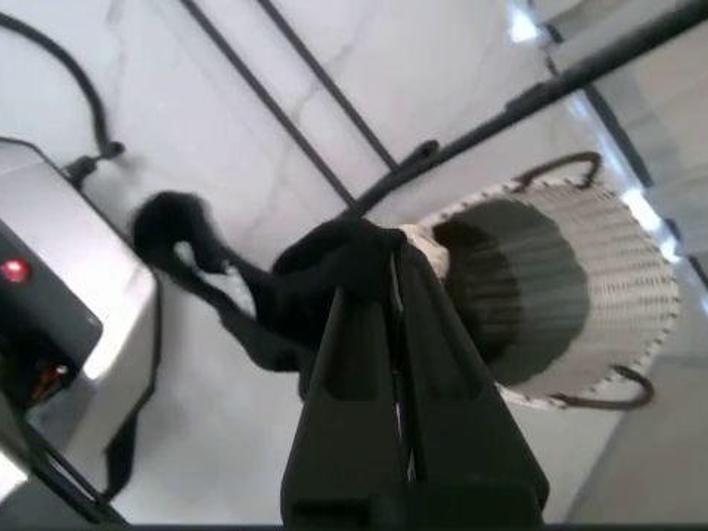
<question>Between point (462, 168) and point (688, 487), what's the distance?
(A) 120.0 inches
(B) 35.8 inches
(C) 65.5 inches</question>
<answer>B</answer>
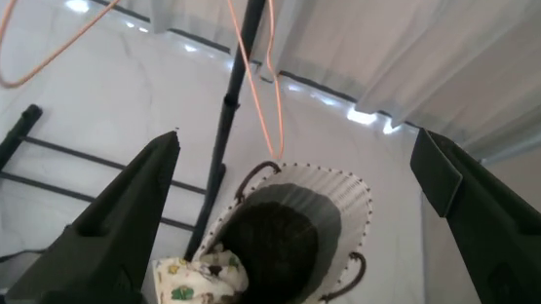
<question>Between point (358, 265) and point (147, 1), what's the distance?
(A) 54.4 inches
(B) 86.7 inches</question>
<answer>A</answer>
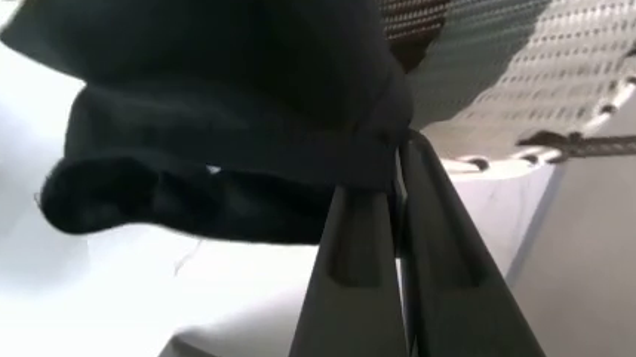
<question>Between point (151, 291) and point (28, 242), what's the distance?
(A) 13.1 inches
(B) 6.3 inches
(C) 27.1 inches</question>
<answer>B</answer>
